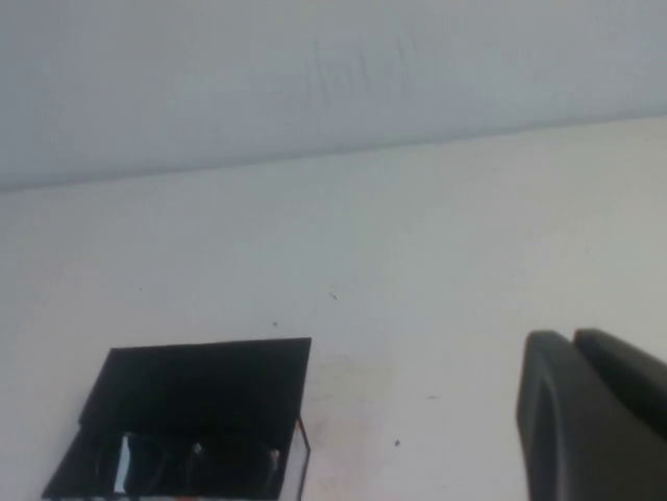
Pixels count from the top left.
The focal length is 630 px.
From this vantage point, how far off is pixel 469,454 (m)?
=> 0.408 m from the camera.
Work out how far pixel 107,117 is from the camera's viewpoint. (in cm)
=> 79.0 cm, roughly.
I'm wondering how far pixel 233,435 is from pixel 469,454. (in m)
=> About 0.152 m apart.
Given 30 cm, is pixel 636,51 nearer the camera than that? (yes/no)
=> No
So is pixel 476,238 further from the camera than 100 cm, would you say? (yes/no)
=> No
